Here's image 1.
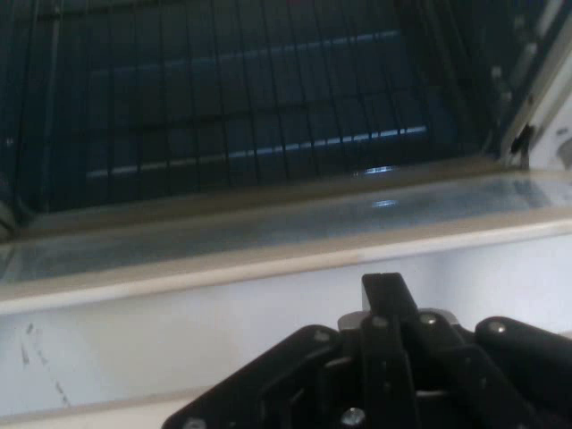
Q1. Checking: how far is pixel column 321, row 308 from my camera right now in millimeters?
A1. Estimated at 417 millimetres.

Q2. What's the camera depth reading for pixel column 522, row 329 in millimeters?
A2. Depth: 132 millimetres.

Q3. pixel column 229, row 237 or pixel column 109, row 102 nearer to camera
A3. pixel column 229, row 237

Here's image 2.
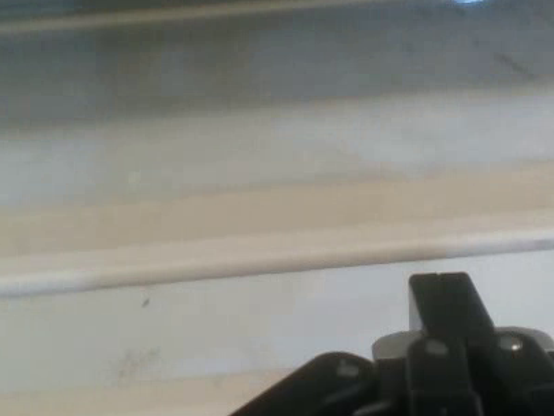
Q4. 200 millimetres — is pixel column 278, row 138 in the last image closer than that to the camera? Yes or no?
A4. No

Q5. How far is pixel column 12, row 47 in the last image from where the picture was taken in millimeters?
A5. It's 422 millimetres away.

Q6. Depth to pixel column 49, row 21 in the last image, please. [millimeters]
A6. The camera is 420 millimetres from pixel column 49, row 21 in the last image.

